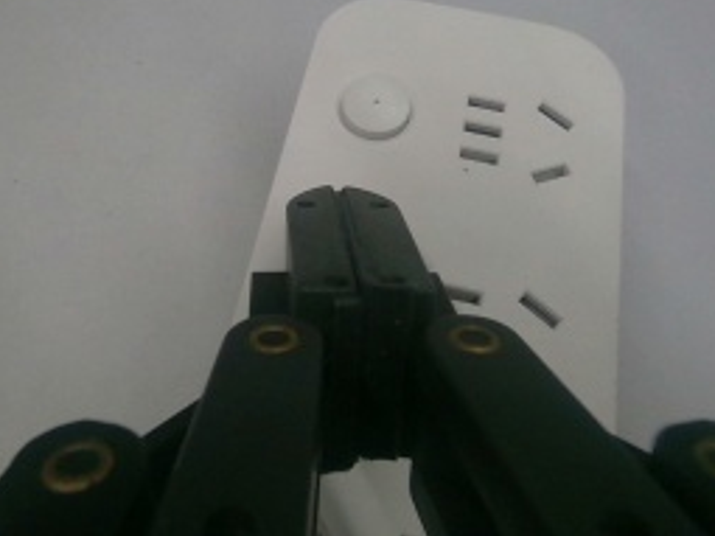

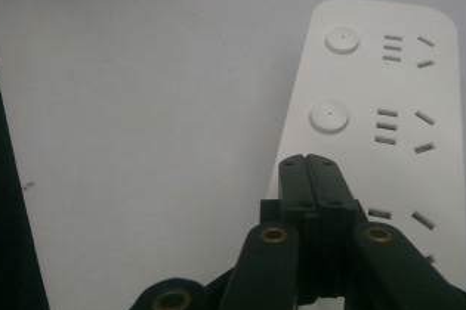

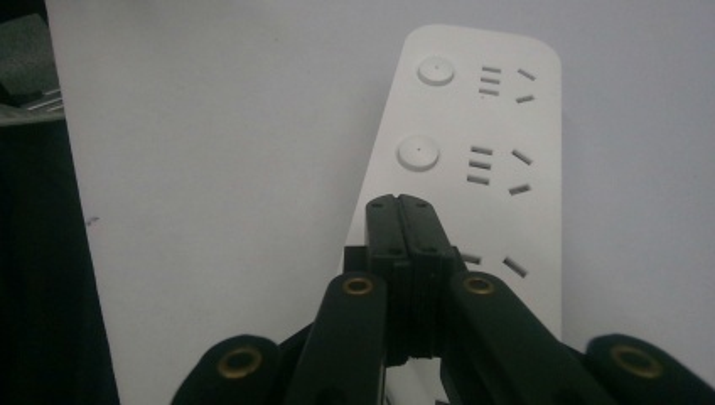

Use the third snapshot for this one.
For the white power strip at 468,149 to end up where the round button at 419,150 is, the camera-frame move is 2cm left, 0cm down and 0cm back.
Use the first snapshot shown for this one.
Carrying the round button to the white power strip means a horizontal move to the right in the frame.
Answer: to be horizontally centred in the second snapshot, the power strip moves left.
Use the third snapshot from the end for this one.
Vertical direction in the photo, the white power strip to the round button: up.
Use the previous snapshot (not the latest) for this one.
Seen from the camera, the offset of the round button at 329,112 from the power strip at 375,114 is 2cm left, 0cm up and 0cm back.
